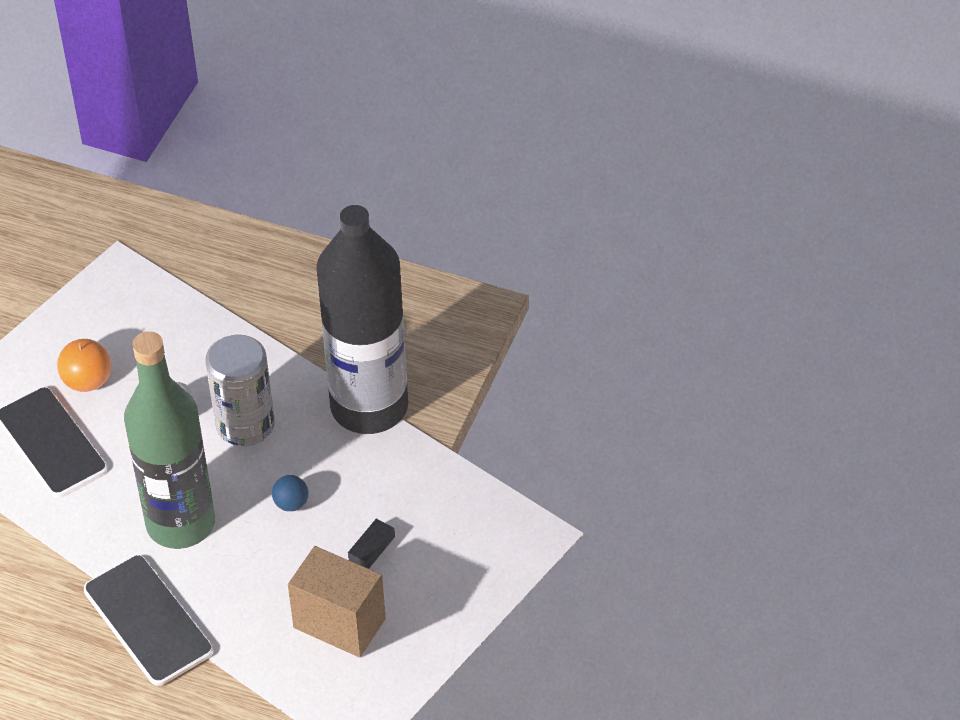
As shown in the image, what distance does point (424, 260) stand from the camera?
3982 millimetres

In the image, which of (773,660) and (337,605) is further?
(773,660)

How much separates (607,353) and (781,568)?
1.519ft

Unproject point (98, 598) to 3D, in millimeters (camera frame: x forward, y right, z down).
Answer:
(2668, -402, 252)

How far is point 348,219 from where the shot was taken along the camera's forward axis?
259.4 cm

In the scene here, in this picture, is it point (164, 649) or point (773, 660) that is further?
point (773, 660)

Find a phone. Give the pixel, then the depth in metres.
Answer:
[52,442], 2.800 metres

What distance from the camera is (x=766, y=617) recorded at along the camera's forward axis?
3549mm

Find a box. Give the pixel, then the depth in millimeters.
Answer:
(337,601), 2571 millimeters

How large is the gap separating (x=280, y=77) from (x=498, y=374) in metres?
0.740

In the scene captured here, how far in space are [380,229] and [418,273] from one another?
1071 mm

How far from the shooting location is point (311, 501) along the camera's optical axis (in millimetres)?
2753

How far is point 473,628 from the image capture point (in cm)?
264.6

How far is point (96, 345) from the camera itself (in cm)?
283.2

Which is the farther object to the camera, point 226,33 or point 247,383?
point 226,33

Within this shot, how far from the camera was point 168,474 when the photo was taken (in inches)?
102.88

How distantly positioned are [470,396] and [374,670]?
0.376 metres

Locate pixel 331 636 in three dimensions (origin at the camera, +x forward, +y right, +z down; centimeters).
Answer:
(262.1, -15.4, 28.7)

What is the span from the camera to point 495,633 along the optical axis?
353.9cm
